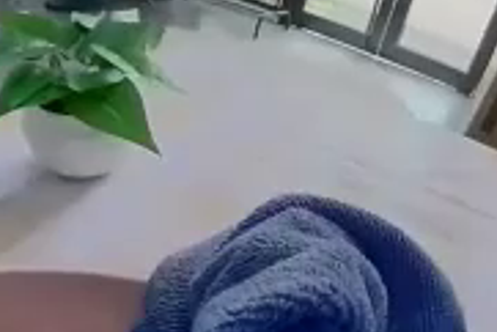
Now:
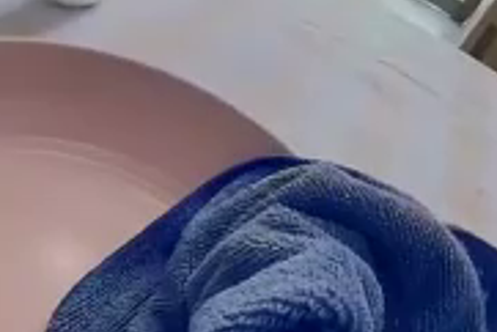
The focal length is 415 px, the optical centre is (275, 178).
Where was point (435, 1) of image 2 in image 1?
[439, 76]
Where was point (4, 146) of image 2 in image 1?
out of view
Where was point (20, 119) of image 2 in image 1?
out of view
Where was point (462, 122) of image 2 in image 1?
out of view
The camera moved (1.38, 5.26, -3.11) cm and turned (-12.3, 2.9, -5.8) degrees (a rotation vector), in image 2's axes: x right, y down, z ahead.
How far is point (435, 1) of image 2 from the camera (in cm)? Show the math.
Match in image 1: (439, 76)
Lens distortion: too large to triangulate
Depth ≈ 286.9 cm
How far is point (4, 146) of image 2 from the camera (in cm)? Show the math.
Match in image 1: out of view, so can't triangulate
Depth ≈ 15.4 cm
